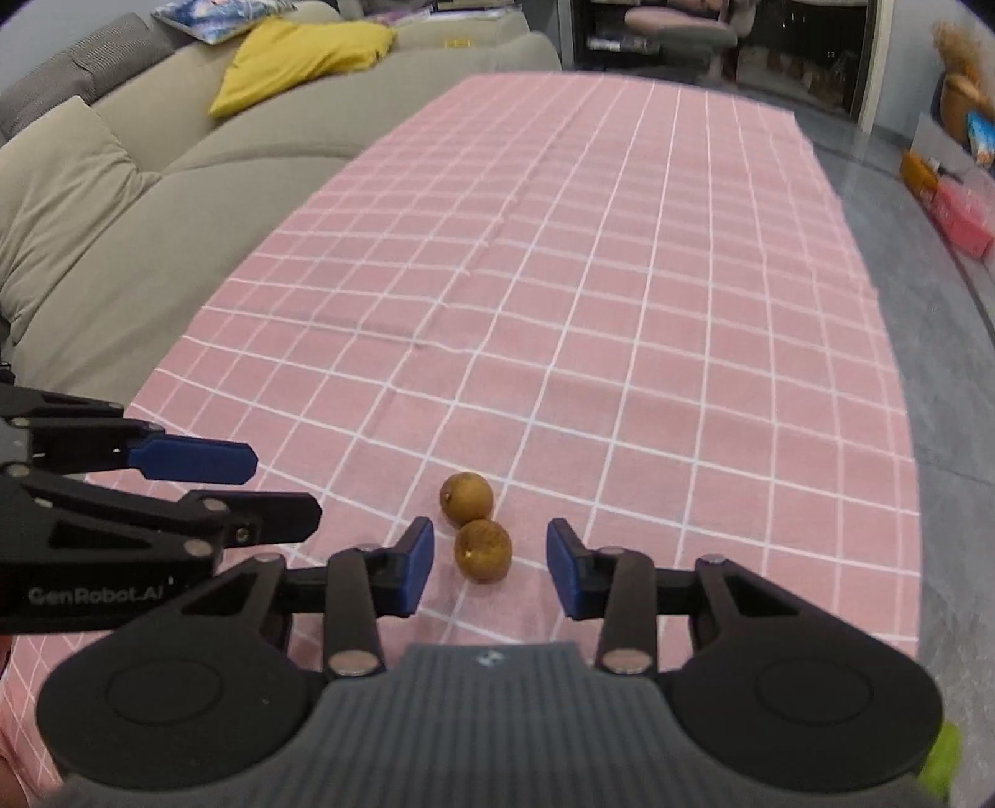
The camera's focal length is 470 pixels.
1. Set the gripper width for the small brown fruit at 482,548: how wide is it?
2.5 cm
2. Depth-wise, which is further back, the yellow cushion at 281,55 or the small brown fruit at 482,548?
the yellow cushion
